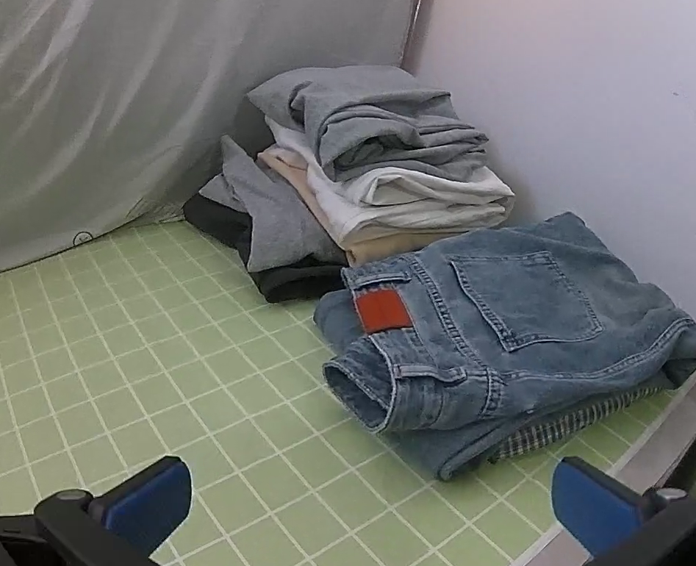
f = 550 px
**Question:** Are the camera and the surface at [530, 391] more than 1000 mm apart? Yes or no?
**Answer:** No

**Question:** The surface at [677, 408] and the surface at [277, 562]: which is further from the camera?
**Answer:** surface at [677, 408]

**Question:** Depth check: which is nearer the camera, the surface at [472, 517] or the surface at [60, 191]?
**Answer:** surface at [472, 517]

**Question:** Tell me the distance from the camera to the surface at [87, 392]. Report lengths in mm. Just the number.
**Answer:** 467

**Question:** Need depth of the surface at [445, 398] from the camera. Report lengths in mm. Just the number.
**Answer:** 413

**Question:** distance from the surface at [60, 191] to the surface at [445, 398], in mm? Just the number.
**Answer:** 564

